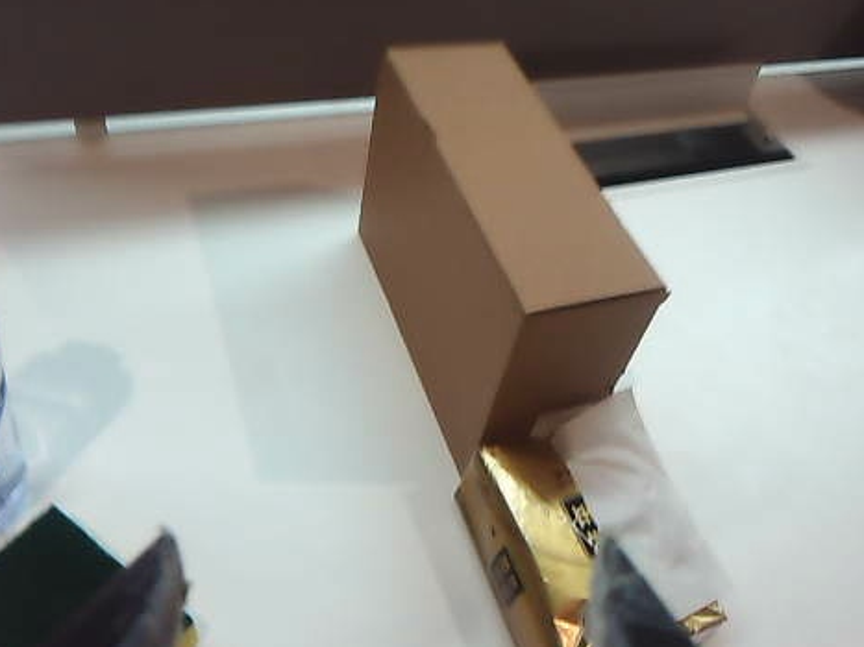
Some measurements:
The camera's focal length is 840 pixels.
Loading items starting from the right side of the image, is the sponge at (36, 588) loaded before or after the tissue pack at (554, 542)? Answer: after
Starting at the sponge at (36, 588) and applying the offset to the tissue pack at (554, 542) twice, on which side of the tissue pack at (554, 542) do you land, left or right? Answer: right
